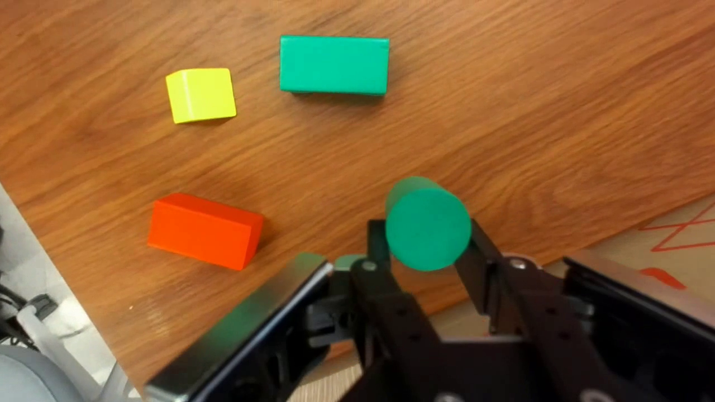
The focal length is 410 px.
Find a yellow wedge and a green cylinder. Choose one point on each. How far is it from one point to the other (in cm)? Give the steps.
Yellow wedge: at (201, 94), depth: about 24.3 cm
Green cylinder: at (429, 228), depth: about 14.8 cm
Difference across the image: about 13.9 cm
Depth difference = 24.3 - 14.8 = 9.5 cm
Straight-line distance = sqrt(difference across the image^2 + depth difference^2) = sqrt(13.9^2 + 9.5^2) = 16.8 cm
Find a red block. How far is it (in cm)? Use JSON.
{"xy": [195, 235], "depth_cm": 24.3}
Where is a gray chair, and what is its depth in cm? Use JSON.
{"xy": [25, 371], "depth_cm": 71.0}
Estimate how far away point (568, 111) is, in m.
0.247
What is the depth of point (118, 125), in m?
0.266
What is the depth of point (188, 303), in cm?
28.9
